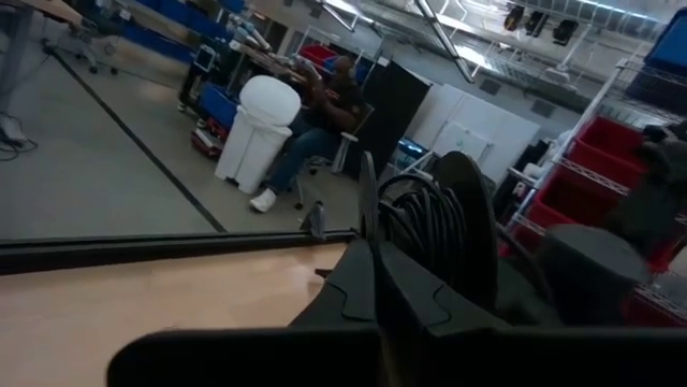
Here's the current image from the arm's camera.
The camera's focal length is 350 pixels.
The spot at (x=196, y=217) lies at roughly 2.067 m from the camera.
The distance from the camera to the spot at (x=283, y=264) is 0.484 m.
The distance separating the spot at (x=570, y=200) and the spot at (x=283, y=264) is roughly 1.606 m.
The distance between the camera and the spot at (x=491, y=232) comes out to 0.129 m.
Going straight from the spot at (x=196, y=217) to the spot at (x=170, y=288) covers 1.875 m.
